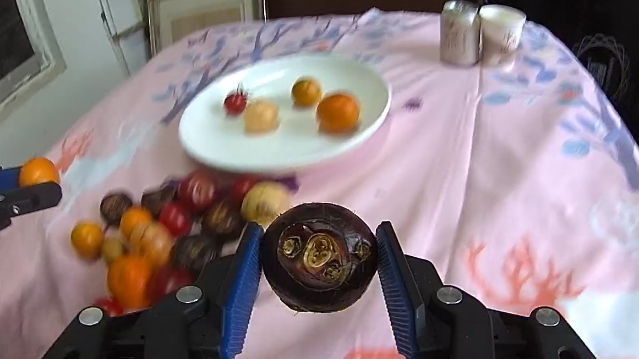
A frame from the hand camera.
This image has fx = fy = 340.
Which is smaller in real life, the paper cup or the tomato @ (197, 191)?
The tomato.

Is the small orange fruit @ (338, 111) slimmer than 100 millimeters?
Yes.

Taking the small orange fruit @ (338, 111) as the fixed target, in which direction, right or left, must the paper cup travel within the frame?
Left.

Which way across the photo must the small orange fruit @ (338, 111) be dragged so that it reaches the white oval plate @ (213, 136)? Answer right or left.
Left.

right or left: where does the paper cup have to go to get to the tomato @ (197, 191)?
Left.

